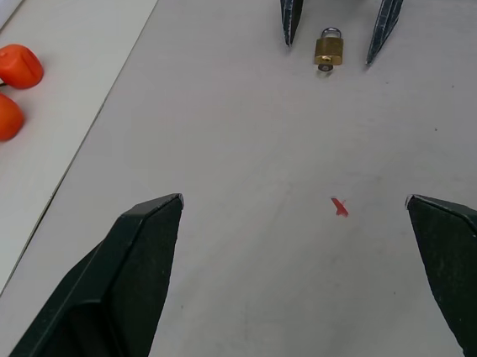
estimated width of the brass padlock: 0.022 m
